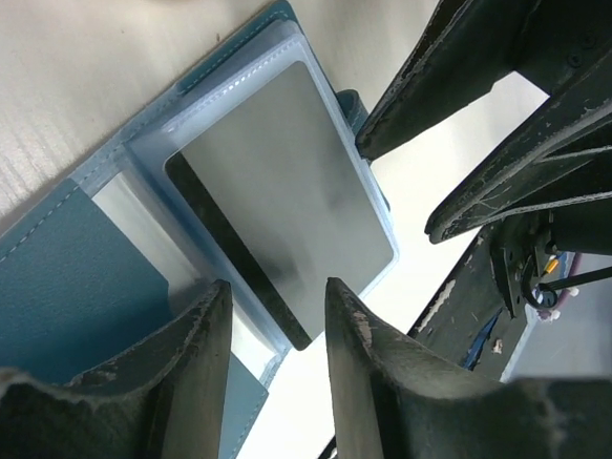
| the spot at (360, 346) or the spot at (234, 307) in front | the spot at (360, 346) |
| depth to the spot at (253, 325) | 16.2 centimetres |
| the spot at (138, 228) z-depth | 13.0 centimetres |
